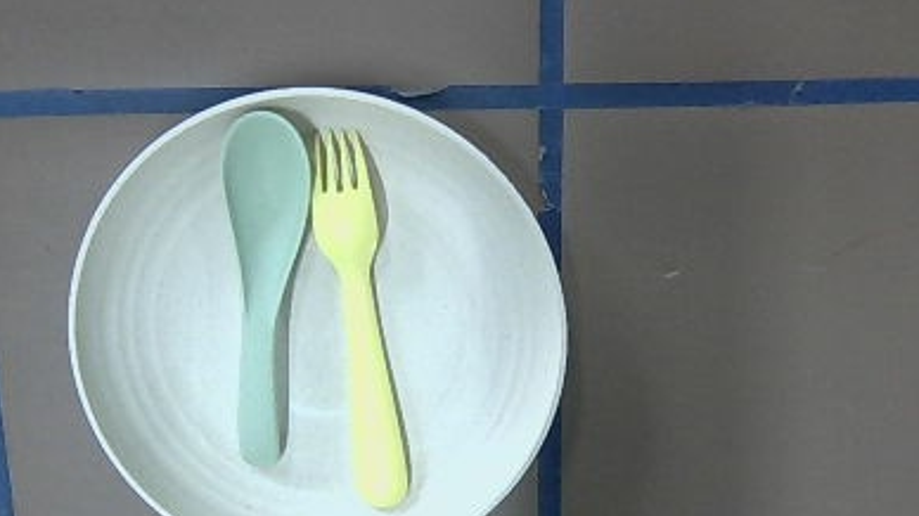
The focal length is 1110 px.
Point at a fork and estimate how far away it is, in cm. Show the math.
Position in the image: (361, 346)
Endpoints: (338, 132), (380, 511)
Size in the image = sqrt((380 - 338)**2 + (511 - 132)**2) = 381 px
Real size ~ 15.7 cm
Distance = focal length * real size / size in the image = 1110 * 15.7 / 381 = 45.7 cm
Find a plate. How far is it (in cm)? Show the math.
Position in the image: (157, 325)
Endpoints: (69, 331), (567, 331)
Size in the image = 567 - 69 = 498 px
Real size ~ 19.6 cm
Distance = focal length * real size / size in the image = 1110 * 19.6 / 498 = 43.7 cm
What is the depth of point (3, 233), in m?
0.454
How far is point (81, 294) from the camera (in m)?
0.432
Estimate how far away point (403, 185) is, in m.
0.447
